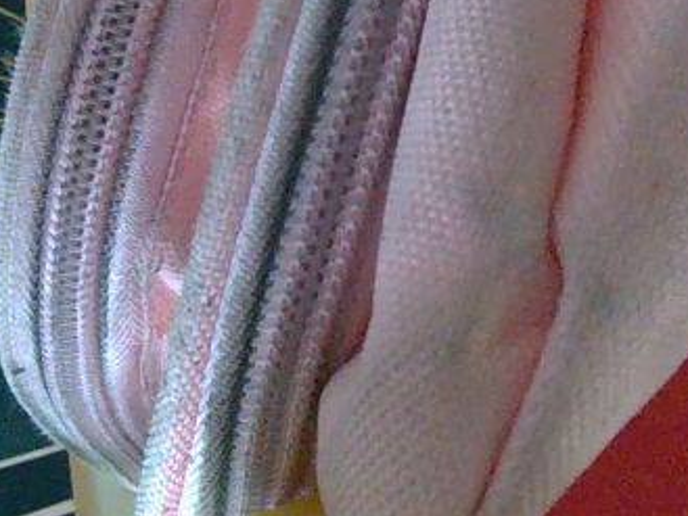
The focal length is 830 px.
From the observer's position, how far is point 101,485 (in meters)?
0.77

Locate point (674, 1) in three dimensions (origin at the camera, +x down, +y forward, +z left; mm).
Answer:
(-20, 62, -25)

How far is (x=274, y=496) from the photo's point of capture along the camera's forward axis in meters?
0.08

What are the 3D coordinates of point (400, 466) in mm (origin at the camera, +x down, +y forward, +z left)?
(16, 65, -4)

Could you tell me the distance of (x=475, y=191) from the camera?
0.07 m

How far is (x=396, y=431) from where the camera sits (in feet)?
0.22

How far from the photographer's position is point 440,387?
2.63 inches

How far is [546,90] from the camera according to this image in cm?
6.6

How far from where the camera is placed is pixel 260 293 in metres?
0.08

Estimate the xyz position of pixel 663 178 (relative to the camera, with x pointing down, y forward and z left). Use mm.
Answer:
(-6, 65, -25)

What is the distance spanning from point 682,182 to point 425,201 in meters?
0.02

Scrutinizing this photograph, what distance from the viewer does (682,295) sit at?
0.216 feet

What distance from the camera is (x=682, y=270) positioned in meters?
0.07
